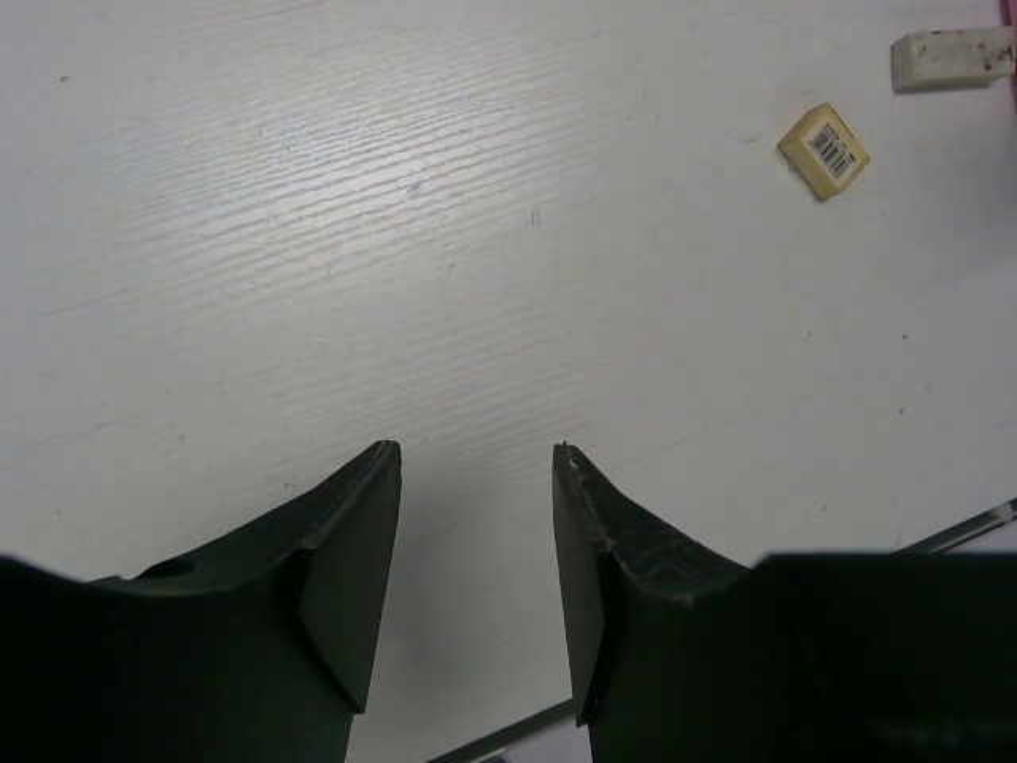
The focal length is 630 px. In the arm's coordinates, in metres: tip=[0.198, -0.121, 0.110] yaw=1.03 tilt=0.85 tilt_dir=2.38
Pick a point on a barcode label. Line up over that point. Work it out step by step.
Barcode label: at (828, 147)
Going straight down, the gripper lands at: (423, 413)
Gap right in the picture ≈ 0.169 m
Gap up in the picture ≈ 0.111 m
Picture right, in the arm's axes = (cos(yaw), sin(yaw)) = (cos(1.03), sin(1.03)) = (0.515, 0.857)
Picture up, in the arm's axes = (-sin(yaw), cos(yaw)) = (-0.857, 0.515)
Move = gap right × picture right + gap up × picture up = 0.169 × (0.515, 0.857) + 0.111 × (-0.857, 0.515) = (-0.008, 0.202) m
Goal = tip + move = (0.198, -0.121) + (-0.008, 0.202) = (0.190, 0.081) m
Length of the move = √((-0.008)² + 0.202²) = 0.202 m
Lined up before moving (within 0.02 m)? 0.202 ≥ 0.02, so no
